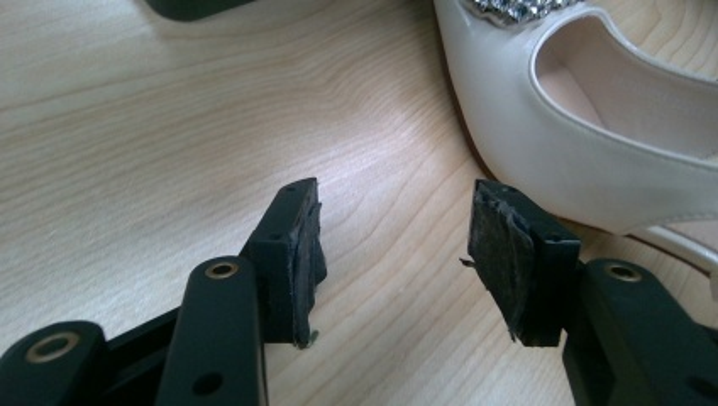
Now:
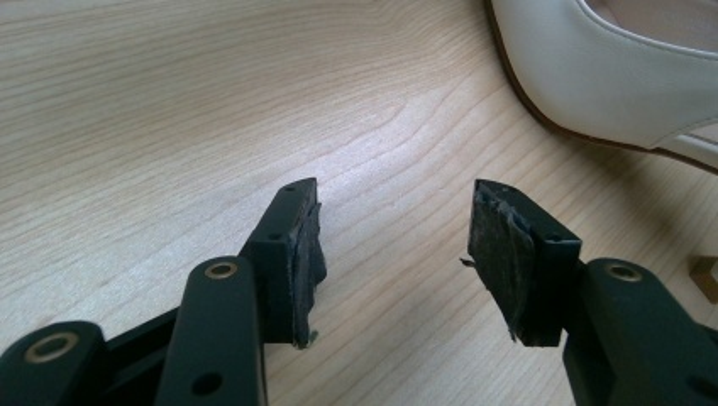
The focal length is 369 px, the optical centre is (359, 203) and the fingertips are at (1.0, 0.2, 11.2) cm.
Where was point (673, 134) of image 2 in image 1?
[643, 225]
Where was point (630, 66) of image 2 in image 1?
[591, 156]
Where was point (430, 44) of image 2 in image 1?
[388, 124]
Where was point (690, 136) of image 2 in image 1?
[663, 228]
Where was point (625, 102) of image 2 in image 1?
[590, 189]
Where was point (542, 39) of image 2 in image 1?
[501, 120]
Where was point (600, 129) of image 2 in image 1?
[567, 210]
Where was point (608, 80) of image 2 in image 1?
[570, 166]
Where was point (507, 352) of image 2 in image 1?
out of view
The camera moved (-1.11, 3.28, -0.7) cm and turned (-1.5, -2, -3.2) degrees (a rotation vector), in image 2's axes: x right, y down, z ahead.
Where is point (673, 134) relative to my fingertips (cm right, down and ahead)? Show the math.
In image 1: (643, 225)
Lens distortion: small
With the camera's turn undone = (643, 225) rotated by (1.5, 2, 3.2) degrees = (662, 232)
Parallax in y = 232 - 134 = 98 px
Pixels from centre = 232 - 203 = 29 px
Depth = (focal length · move down - pixels from centre · move ahead) / parallax = (369 · 3.28 - 29 · (-0.7)) / 98 = (1210.32 - (-20.3)) / 98 = 1230.62 / 98 = 12.6 cm
Right of the camera = (x - centre x) · depth / focal length = (673 - 359) · 12.6 / 369 = 10.7 cm
Down from the camera = (y - centre y) · depth / focal length = (134 - 203) · 12.6 / 369 = -2.4 cm
From the fingertips = (right, down, depth) - fingertips = (10.7, -2.4, 12.6) - (1.0, 0.2, 11.2) = (9.7, -2.6, 1.4) cm
Is that point where the fingertips would close? no
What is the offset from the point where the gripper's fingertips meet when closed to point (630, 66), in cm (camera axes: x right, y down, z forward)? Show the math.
In image 1: (591, 156)
Lens distortion: small
With the camera's turn undone = (591, 156) rotated by (1.5, 2, 3.2) degrees = (613, 159)
Parallax in y = 159 - 66 = 93 px
Pixels from centre = 159 - 203 = -44 px
Depth = (focal length · move down - pixels from centre · move ahead) / parallax = (369 · 3.28 - (-44) · (-0.7)) / 93 = (1210.32 - 30.8) / 93 = 1179.52 / 93 = 12.7 cm
Right of the camera ≈ 9.5 cm
Down from the camera ≈ -4.8 cm
From the fingertips = (right, down, depth) - fingertips = (9.5, -4.8, 12.7) - (1.0, 0.2, 11.2) = (8.5, -5.0, 1.5) cm
Is that point where the fingertips would close? no
